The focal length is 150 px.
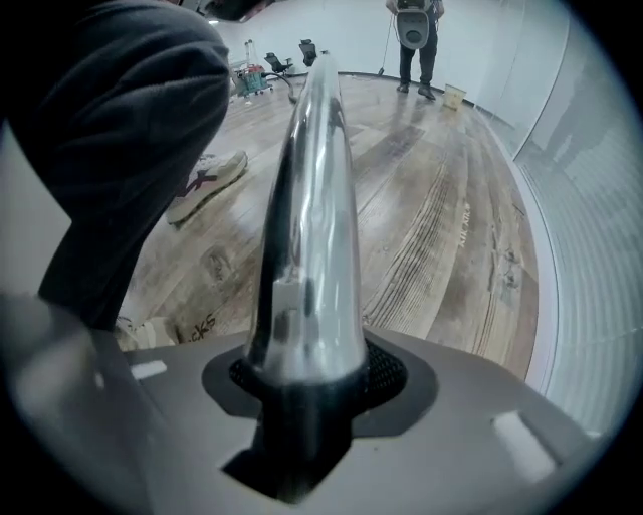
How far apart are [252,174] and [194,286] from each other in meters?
0.313

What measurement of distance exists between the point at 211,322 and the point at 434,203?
1.603ft

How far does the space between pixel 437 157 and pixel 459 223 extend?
293mm

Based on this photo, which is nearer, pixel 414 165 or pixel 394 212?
pixel 394 212

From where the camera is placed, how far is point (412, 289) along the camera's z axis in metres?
0.208

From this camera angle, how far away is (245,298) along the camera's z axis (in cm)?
22.0

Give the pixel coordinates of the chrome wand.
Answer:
(307,200)

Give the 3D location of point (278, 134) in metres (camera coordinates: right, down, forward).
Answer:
(-0.160, -0.462, 0.501)

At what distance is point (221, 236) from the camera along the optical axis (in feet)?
0.919

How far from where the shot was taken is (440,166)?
1.155 ft

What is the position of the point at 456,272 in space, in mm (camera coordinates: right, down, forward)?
(237, 35, 211)

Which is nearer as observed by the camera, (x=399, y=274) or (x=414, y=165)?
(x=399, y=274)

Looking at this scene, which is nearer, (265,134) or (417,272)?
(417,272)

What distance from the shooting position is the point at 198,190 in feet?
1.025

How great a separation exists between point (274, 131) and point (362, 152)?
1.313ft

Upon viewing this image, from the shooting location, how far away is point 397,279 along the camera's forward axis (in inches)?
8.57

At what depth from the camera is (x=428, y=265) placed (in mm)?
223

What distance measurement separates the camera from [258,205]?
1.020 ft
